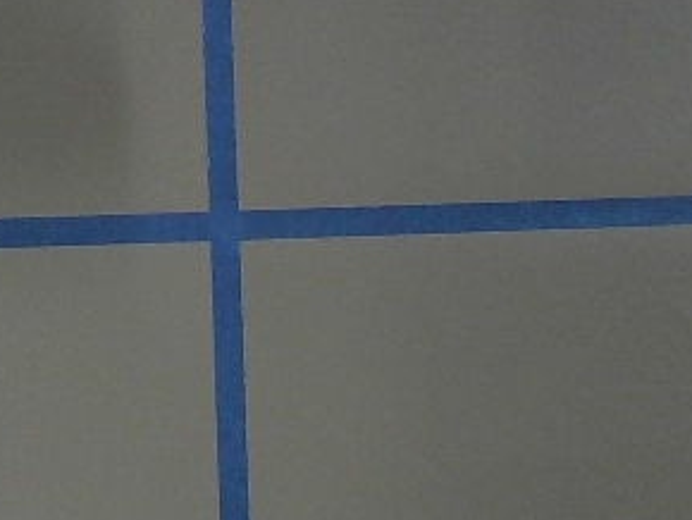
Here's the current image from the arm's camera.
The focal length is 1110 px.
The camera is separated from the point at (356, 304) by 37.2 centimeters.
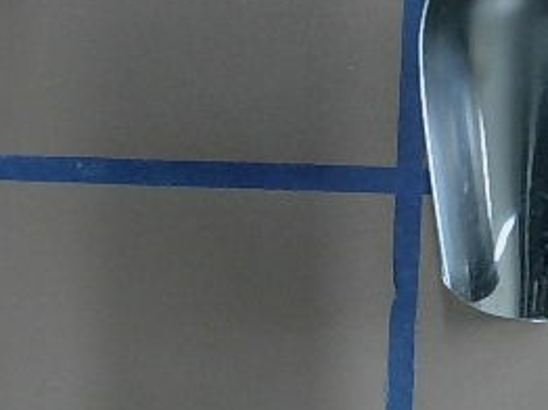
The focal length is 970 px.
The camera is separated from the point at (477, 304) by 33.7 centimeters.
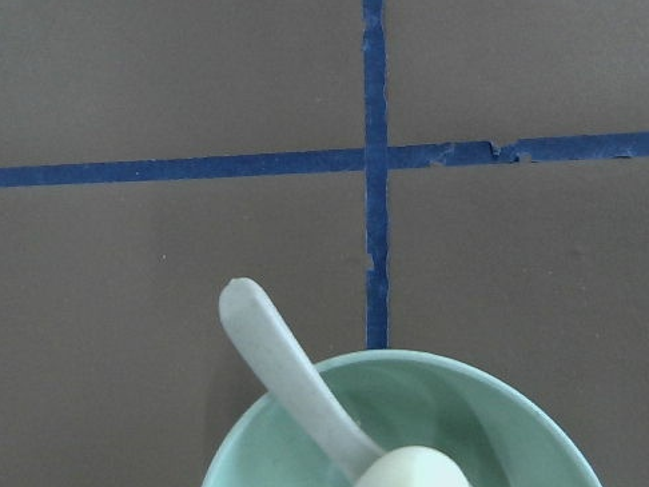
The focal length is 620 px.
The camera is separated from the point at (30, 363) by 29.9 centimeters.
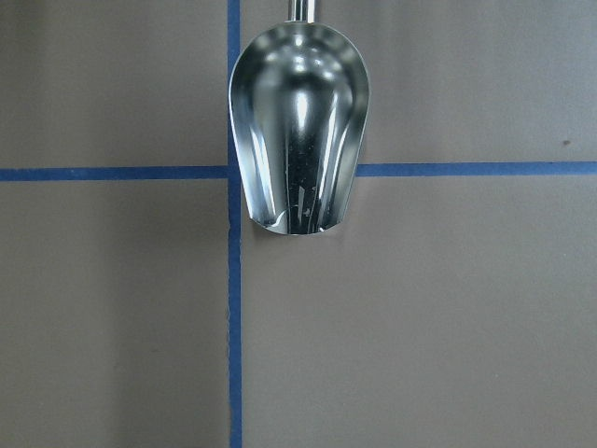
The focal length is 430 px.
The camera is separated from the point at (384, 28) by 33.6 centimeters.
